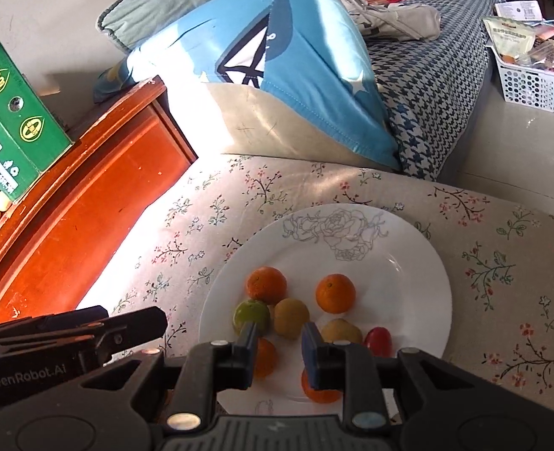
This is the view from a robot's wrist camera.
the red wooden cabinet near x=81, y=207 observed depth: 38.4 cm
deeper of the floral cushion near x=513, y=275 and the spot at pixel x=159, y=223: the spot at pixel x=159, y=223
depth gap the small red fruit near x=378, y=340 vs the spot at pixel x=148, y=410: 11.8 cm
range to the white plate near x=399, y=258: 22.9 cm
